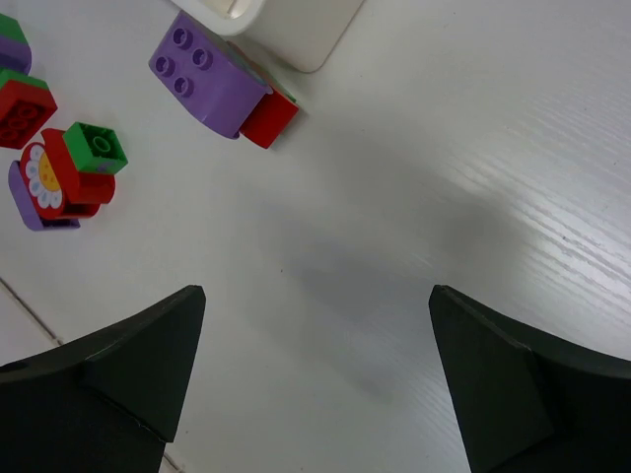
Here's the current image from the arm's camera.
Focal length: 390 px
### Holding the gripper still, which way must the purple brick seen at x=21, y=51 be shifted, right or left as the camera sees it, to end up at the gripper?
right

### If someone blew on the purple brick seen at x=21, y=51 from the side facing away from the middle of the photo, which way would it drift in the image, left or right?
right

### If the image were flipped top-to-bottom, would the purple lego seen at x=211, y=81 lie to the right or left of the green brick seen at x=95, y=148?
right

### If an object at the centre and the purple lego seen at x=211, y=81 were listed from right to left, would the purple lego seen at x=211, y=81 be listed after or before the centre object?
after

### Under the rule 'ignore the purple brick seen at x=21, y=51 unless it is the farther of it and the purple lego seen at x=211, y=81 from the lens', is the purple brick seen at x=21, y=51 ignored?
no

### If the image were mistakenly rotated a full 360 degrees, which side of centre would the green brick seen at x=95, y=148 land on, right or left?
left

